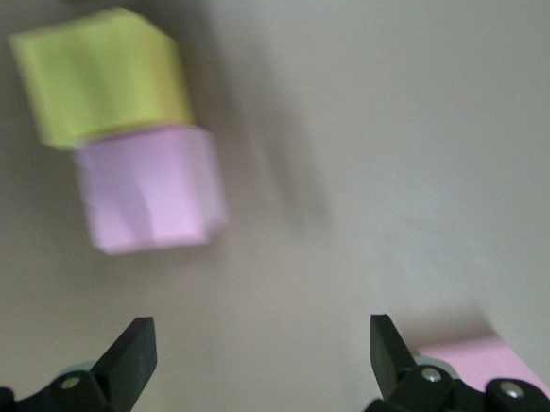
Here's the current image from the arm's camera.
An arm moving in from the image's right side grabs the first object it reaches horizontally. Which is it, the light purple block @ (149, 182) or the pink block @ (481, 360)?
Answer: the pink block
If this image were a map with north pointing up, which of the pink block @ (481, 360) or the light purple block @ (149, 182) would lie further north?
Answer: the light purple block
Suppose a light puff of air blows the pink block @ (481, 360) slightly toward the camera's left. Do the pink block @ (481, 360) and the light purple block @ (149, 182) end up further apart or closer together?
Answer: closer together
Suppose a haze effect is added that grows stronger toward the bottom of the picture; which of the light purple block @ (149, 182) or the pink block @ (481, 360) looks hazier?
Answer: the pink block
